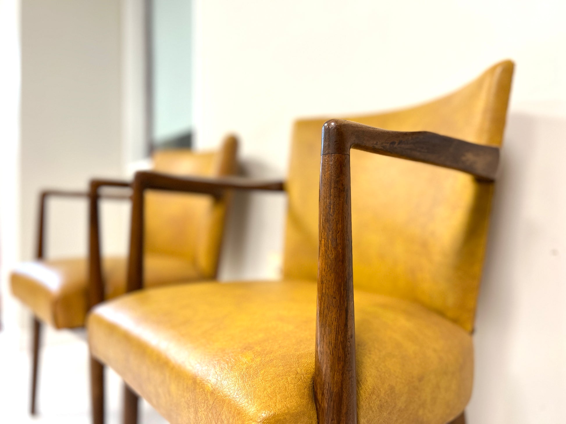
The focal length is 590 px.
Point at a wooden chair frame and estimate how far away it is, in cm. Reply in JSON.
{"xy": [41, 256], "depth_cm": 186.6}
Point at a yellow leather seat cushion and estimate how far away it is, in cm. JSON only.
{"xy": [71, 284], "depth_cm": 138.7}
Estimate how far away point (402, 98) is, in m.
1.396
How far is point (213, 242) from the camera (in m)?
1.628
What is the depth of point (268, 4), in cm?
179.4
